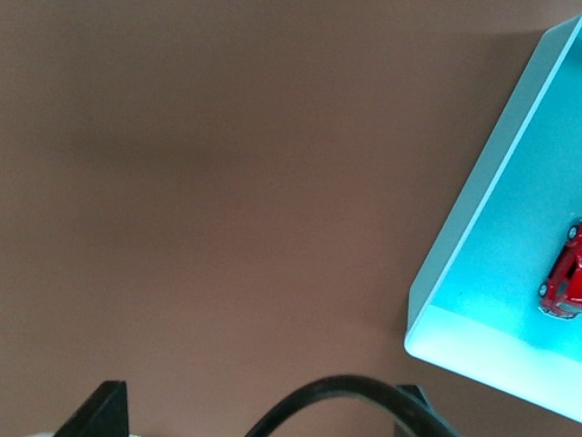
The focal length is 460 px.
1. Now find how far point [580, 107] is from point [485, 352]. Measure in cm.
Estimated: 23.9 cm.
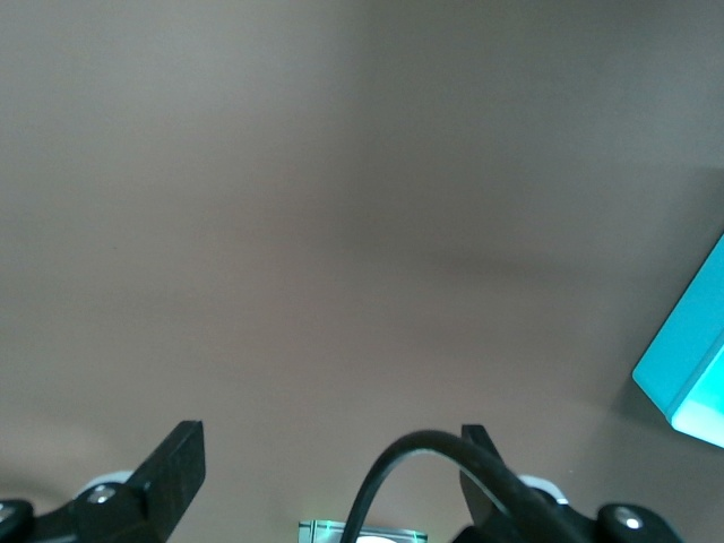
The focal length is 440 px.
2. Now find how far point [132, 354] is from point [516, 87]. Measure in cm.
Estimated: 55.6 cm.
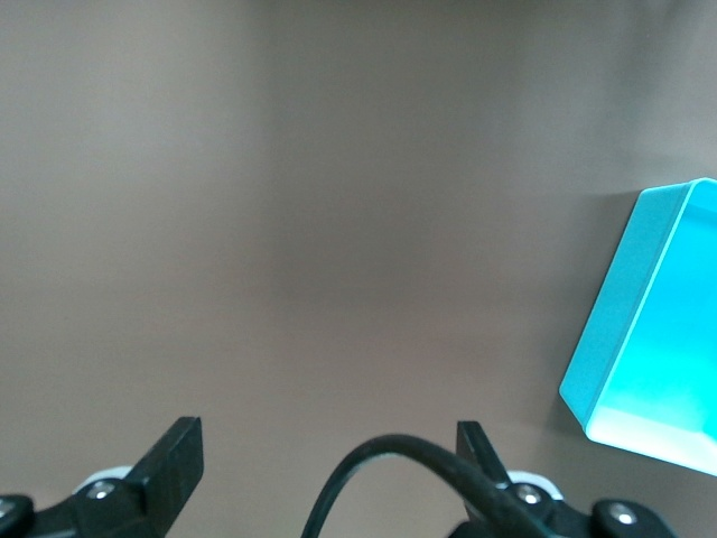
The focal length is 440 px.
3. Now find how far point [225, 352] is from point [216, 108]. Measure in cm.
Estimated: 30.2 cm.
